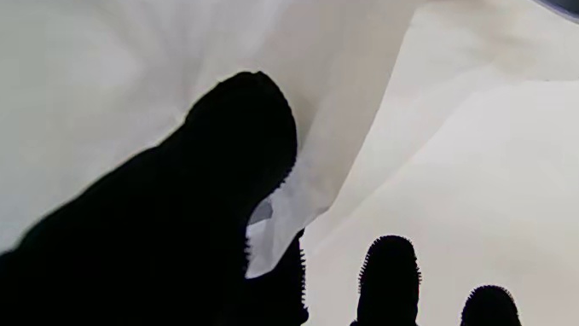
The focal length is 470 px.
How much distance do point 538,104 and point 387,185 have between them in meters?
0.160

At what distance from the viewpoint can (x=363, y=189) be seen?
1.465ft

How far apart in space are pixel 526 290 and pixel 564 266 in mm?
37

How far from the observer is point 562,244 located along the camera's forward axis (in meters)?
0.373

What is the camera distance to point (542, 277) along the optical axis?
0.371 metres

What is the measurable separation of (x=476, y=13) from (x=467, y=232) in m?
0.212

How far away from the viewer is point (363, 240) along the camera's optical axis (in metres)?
0.428

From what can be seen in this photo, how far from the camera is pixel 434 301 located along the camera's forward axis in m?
0.399

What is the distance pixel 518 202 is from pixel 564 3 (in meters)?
0.225

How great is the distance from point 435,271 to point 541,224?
0.100m

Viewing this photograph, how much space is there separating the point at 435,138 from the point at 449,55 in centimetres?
8.2

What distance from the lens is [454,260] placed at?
0.403m

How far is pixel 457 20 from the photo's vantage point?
17.75 inches

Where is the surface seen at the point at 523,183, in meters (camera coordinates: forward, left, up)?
(0.403, -0.212, -0.019)

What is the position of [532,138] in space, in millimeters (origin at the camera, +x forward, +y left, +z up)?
(413, -225, 22)

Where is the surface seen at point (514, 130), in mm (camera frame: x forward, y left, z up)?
(422, -212, 30)

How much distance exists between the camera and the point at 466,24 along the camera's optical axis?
0.446 meters

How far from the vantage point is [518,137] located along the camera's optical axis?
0.419 meters
